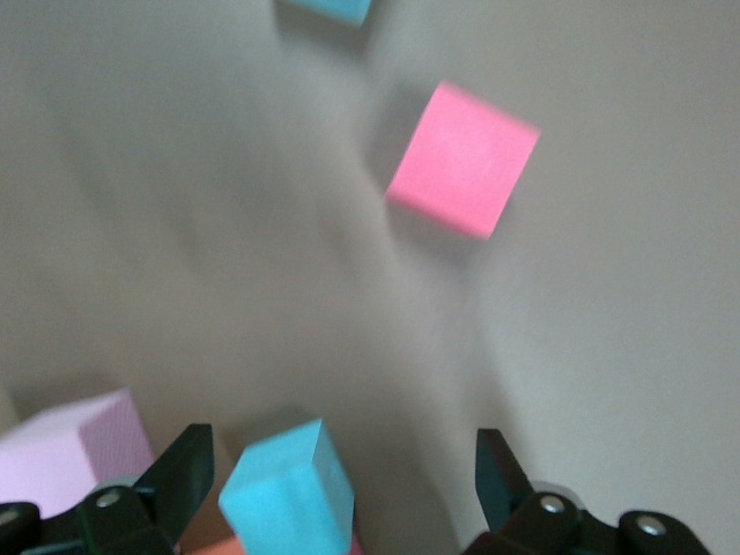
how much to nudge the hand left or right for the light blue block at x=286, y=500 I'd say 3.9 centimetres left.
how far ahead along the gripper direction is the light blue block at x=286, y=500 Still 8.3 centimetres.
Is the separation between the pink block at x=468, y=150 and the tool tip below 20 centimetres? yes
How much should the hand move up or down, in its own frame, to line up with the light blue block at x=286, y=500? The gripper should go 6.9 centimetres down.
